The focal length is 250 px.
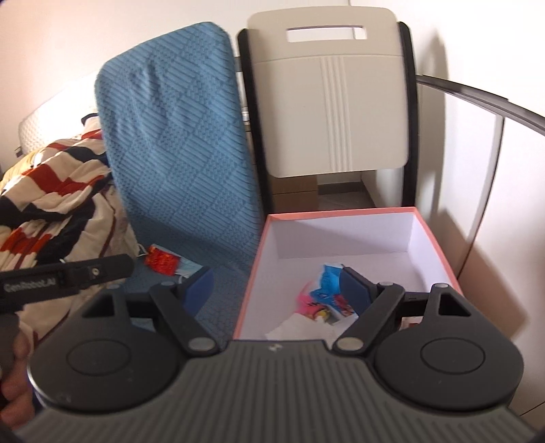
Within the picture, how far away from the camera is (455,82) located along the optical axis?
385 mm

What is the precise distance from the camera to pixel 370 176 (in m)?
1.307

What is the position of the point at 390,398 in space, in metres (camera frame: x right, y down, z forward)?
(0.023, 0.038, 0.037)

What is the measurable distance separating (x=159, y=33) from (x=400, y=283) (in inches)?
61.62

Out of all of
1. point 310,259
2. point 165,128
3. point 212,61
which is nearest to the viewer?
point 212,61

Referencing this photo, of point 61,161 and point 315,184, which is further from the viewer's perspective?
point 315,184

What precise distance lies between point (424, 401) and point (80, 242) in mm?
657

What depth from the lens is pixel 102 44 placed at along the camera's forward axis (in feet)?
3.321

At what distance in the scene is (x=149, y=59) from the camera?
40.8cm

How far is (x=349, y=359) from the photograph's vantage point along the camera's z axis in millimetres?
50

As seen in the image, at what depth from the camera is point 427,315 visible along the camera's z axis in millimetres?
63

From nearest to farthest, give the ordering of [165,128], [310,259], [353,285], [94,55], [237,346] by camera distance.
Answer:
[237,346]
[353,285]
[165,128]
[310,259]
[94,55]

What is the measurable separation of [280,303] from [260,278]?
0.097 metres

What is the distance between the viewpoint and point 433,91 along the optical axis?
18.71 inches

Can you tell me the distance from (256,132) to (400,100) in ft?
0.987

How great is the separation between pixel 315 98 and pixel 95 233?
0.593 m

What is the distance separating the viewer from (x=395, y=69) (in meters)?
0.399

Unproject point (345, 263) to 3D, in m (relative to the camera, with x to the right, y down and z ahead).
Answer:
(0.152, 0.110, 0.525)

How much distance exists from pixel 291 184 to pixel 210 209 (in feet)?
1.746

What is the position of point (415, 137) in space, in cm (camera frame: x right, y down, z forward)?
(29.0, -15.6, 45.0)

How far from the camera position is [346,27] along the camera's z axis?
382 millimetres

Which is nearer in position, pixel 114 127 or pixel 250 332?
pixel 250 332

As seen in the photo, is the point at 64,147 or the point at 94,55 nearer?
the point at 64,147
